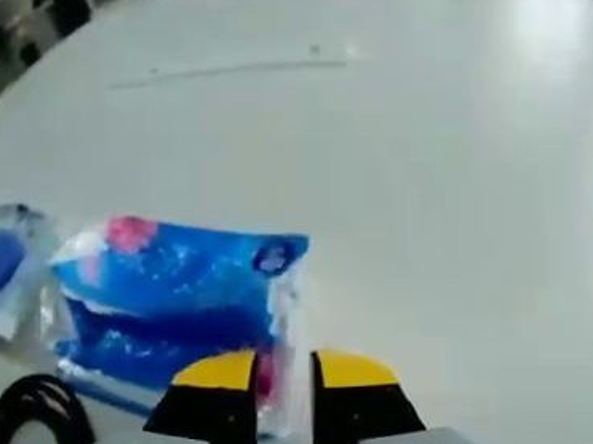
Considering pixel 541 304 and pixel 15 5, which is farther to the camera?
pixel 15 5

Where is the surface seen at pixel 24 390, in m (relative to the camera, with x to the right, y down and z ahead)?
(-0.153, 0.102, 0.130)

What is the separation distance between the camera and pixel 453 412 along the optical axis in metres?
0.12

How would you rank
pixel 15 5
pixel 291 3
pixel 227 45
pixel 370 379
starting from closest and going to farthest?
1. pixel 370 379
2. pixel 227 45
3. pixel 291 3
4. pixel 15 5

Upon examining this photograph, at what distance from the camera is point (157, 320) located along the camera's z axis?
0.482ft

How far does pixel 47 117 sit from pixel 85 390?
1.260 feet

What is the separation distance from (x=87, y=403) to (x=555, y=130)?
37.7 cm

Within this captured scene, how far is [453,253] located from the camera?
6.63 inches

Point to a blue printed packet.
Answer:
[175,299]

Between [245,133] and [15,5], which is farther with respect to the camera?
[15,5]

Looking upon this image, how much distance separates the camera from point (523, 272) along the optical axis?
153mm

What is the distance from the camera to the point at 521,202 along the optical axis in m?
0.18

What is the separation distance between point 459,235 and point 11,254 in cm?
30.7

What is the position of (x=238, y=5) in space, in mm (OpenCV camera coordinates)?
(-95, -374, 496)

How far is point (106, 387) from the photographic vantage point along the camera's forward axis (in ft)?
0.45

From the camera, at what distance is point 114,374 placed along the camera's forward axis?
0.459ft

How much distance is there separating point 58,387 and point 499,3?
0.73 m

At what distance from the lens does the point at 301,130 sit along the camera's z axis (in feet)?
0.81

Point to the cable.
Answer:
[31, 441]
